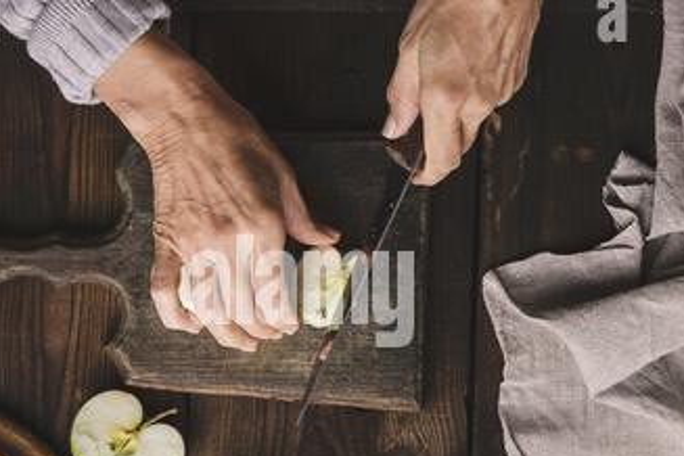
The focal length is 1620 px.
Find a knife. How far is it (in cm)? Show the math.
Pixel: (394, 203)
Edges: (295, 425), (421, 126)
Apparent size = sqrt((421 - 295)**2 + (425 - 126)**2) = 324 px
Physical size ~ 19.9 cm
Depth = focal length * physical size / apparent size = 1620 * 19.9 / 324 = 99.5 cm
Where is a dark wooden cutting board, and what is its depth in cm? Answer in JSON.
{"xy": [201, 358], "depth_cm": 106.0}
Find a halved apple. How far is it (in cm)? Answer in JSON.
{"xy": [126, 446], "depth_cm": 105.8}
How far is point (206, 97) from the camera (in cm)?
99.4
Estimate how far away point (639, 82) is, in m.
1.056
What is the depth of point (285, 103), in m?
1.065
